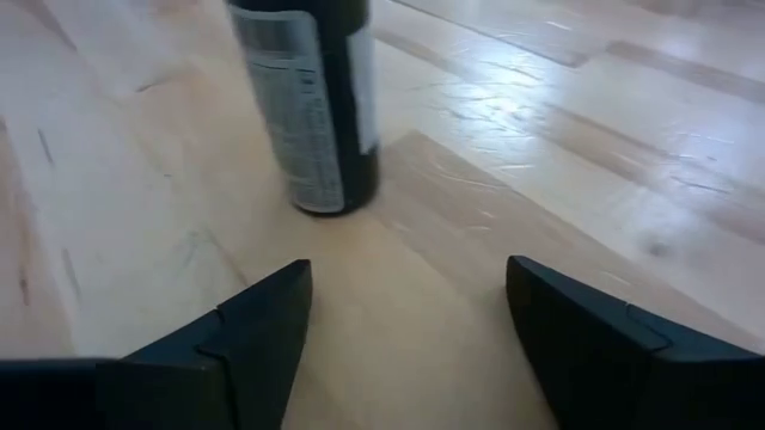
left or right from the jaws to the dark bottle located at (313, 97) = left
Image vertical correction to aim the gripper at the dark bottle located at (313, 97) = up
the dark bottle located at (313, 97) camera depth (millimetres) = 96
